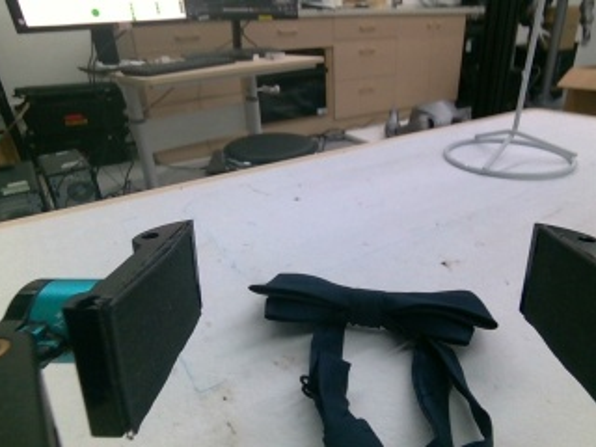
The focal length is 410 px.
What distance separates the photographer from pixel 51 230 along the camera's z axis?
0.344m

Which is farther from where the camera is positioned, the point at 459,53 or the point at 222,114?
the point at 459,53

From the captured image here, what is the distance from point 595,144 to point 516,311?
1.266 feet

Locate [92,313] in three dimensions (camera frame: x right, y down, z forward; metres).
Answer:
(-0.030, 0.013, 0.061)

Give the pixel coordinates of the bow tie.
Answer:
(373, 311)

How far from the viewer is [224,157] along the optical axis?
51.07 inches

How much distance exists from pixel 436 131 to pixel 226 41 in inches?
87.42

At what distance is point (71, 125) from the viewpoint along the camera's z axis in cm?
234.5

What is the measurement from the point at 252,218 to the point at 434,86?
3525 mm

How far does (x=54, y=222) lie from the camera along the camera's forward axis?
0.356m

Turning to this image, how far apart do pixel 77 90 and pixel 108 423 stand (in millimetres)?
2631

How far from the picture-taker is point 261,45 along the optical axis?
260.1 cm

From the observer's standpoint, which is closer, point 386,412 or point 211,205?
point 386,412

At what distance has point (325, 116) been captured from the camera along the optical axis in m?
3.044

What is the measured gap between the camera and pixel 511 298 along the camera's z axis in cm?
22.6

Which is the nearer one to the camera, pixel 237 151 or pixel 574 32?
pixel 237 151

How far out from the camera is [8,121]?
7.801ft

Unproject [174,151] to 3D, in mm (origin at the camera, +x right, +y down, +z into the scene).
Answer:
(-746, -435, 2496)
